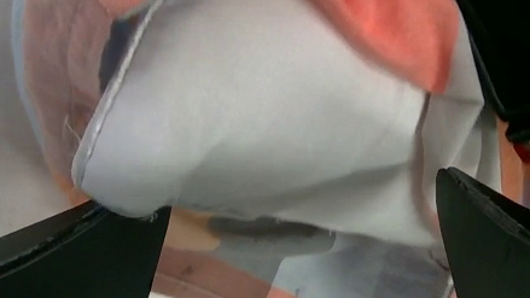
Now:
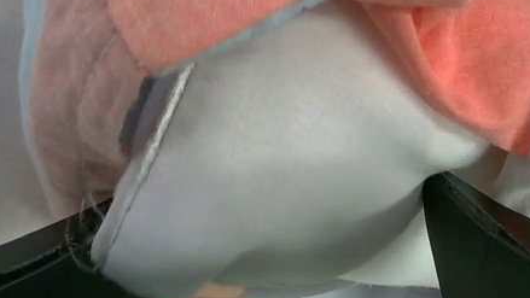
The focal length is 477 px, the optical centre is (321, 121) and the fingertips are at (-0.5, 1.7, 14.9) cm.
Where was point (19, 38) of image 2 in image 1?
[9, 6]
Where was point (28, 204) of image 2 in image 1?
[24, 154]
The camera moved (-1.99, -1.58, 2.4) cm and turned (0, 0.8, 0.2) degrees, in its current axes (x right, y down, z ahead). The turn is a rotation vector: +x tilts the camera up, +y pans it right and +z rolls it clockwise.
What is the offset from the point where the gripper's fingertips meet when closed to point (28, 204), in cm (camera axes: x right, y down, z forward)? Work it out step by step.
In image 1: (24, 154)
Lens distortion: small
Corrected for the turn = (24, 154) rotated by (0, -0.8, -0.2) degrees = (15, 155)
Disparity in y = 155 − 204 = -49 px
Pixels from centre = 155 − 121 = 34 px
Depth = (focal length × move down − pixels from centre × move ahead) ÷ disparity = (477 × (-1.58) − 34 × 2.4) ÷ (-49) = (-753.66 − 81.6) ÷ (-49) = -835.26 ÷ (-49) = 17.0 cm
Right of the camera = (x − centre x) × depth ÷ focal length = (28 − 321) × 17.0 ÷ 477 = -10.4 cm
Down from the camera = (y − centre y) × depth ÷ focal length = (204 − 121) × 17.0 ÷ 477 = 3.0 cm
From the fingertips = (right, down, depth) − fingertips = (-10.4, 3.0, 17.0) − (-0.5, 1.7, 14.9) = (-9.9, 1.3, 2.1) cm
Is that point where the fingertips would close? no
